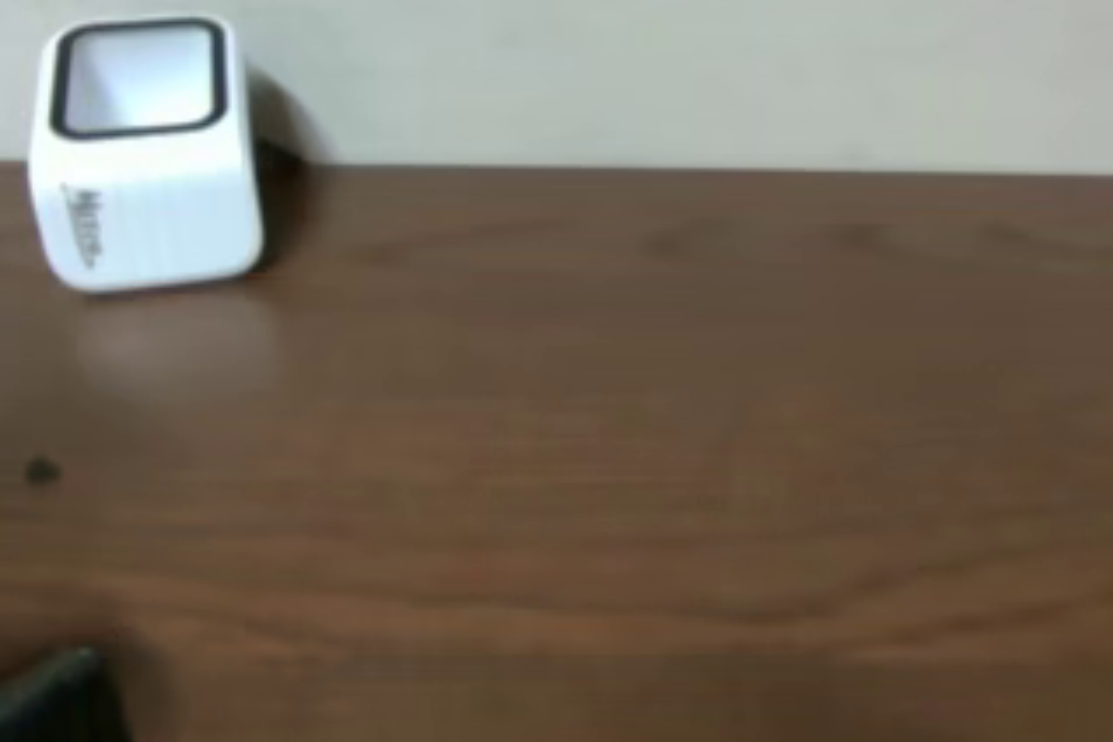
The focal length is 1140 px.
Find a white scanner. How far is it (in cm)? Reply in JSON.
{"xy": [148, 152], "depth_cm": 46.7}
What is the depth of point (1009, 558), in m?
0.352
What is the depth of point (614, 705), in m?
0.301
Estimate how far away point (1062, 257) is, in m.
0.532
